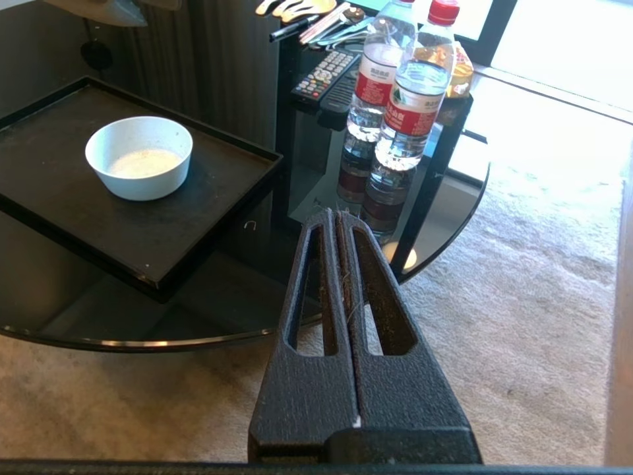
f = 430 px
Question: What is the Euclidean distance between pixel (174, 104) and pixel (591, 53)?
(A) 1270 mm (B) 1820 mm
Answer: (B) 1820 mm

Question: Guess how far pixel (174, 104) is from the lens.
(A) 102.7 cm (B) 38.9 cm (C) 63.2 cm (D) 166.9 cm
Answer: (C) 63.2 cm

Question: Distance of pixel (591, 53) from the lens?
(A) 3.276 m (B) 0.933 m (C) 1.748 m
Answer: (C) 1.748 m

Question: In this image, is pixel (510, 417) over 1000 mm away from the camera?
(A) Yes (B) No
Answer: (B) No

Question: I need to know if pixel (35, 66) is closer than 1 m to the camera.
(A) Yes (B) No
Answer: (A) Yes

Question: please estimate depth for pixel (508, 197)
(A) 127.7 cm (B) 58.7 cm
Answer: (A) 127.7 cm

